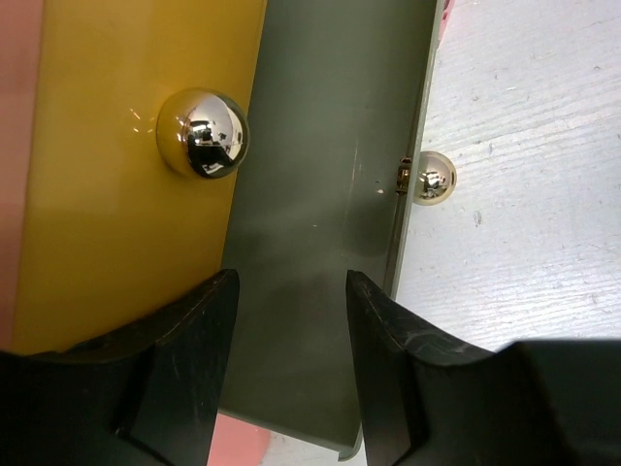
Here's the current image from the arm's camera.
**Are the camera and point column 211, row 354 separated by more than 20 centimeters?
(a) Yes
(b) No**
(b)

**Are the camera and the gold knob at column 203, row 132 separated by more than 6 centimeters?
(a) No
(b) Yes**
(b)

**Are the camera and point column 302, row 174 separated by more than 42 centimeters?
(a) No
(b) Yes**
(a)

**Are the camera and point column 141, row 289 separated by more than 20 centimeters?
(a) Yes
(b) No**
(b)

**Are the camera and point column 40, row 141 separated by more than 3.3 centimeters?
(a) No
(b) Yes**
(b)

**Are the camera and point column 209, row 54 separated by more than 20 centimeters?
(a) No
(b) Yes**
(a)

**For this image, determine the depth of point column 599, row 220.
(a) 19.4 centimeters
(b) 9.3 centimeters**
(a)

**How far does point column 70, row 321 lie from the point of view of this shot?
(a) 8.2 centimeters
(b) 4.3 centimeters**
(a)

